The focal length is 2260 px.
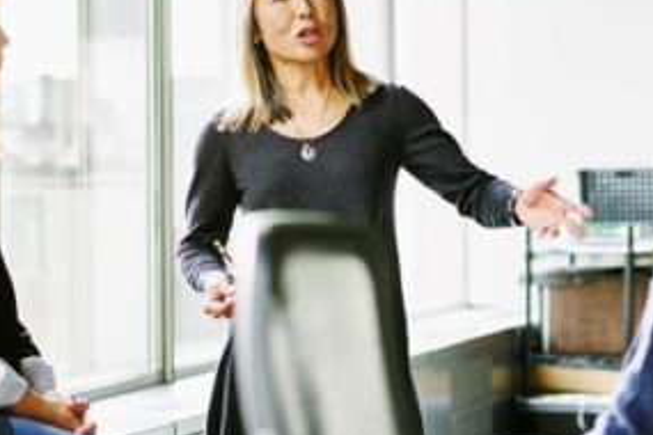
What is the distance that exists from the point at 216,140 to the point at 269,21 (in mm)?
264

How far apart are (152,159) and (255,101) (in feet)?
5.68

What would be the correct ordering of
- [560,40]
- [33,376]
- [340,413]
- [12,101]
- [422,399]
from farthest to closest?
[560,40], [422,399], [12,101], [33,376], [340,413]

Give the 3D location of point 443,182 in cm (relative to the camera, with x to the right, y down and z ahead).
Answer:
(24, -7, 465)

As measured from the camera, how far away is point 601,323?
8645 mm

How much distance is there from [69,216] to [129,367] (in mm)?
564

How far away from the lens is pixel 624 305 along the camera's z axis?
8.43m

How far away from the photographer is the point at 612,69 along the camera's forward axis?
888 cm

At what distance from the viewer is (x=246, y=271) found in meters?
2.13

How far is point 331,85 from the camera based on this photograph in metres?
4.62

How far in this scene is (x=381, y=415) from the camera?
232 centimetres

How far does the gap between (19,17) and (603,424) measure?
2866mm

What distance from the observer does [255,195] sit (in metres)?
4.50

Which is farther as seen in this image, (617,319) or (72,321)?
(617,319)

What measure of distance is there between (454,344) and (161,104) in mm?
1942

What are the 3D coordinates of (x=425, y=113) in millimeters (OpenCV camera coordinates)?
(204, -216, 4681)

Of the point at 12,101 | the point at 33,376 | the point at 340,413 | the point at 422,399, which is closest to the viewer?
the point at 340,413

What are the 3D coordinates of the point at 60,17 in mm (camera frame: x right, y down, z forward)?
(-679, -512, 5754)

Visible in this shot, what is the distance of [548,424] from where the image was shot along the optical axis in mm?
8620

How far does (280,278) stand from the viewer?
2.13 meters

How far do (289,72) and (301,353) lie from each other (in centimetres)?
249

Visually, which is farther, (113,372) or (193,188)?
(113,372)
